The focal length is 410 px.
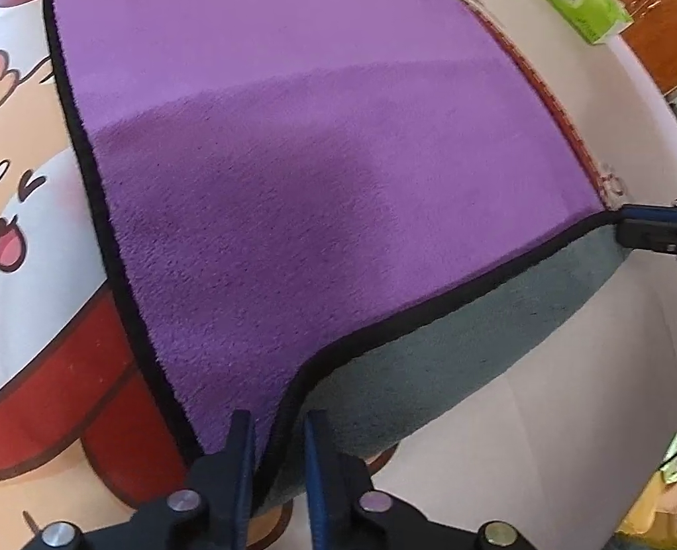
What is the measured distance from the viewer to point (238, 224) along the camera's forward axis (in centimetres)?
14.8

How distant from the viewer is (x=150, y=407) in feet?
0.40

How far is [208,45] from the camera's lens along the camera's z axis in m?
0.17

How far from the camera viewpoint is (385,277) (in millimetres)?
162

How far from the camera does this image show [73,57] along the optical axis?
14.7 centimetres

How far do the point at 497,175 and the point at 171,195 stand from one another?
163mm

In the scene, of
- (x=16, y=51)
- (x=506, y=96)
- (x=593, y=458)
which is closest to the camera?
(x=16, y=51)

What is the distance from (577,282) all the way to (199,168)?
0.19 meters

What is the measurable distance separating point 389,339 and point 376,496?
6.8 cm

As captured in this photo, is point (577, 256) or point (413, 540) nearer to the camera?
point (413, 540)

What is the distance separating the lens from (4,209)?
122 millimetres

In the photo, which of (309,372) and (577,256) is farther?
(577,256)

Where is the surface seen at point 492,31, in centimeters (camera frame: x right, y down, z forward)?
(13.3, -19.9, 27.4)

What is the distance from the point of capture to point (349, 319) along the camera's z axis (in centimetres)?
15.1

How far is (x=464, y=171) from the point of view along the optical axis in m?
0.20

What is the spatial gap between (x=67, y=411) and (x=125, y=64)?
154 mm

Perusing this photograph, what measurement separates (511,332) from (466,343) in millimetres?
28

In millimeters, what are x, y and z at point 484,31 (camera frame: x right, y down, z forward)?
(120, -190, 263)

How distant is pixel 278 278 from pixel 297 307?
0.042ft

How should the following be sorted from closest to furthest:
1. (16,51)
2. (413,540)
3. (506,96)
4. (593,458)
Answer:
1. (413,540)
2. (16,51)
3. (593,458)
4. (506,96)

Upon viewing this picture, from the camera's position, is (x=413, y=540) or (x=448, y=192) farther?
(x=448, y=192)

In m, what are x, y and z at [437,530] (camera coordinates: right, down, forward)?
(0.023, 0.052, 0.071)

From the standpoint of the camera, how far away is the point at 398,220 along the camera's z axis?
173 mm
